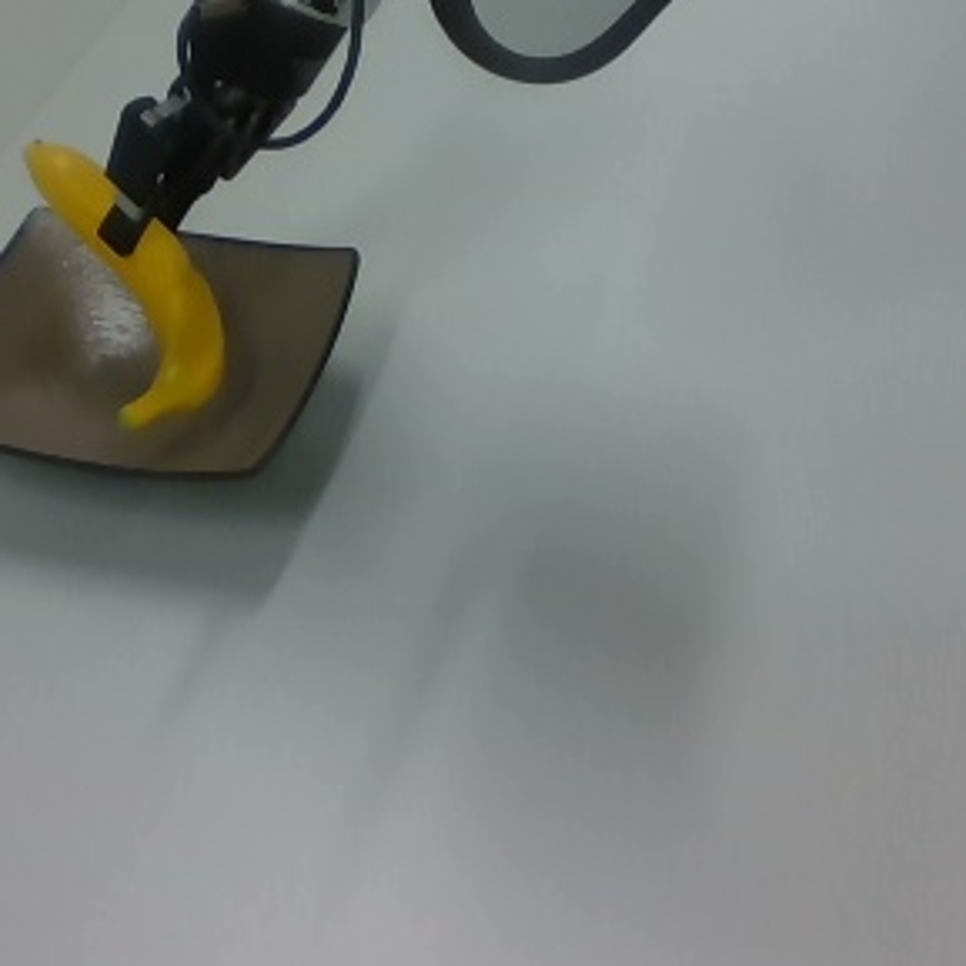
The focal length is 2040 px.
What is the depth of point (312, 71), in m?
1.03
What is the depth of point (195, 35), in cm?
102.3
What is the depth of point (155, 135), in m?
1.01
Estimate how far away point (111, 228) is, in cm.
108.8
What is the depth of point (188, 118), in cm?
103.0
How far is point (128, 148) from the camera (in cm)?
103.2
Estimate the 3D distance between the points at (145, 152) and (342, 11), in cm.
12.1
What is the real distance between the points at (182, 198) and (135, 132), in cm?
10.0
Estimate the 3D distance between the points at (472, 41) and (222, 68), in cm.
16.0
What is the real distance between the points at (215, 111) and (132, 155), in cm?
4.9
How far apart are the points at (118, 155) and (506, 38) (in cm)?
23.8
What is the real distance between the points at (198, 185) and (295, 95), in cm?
9.8
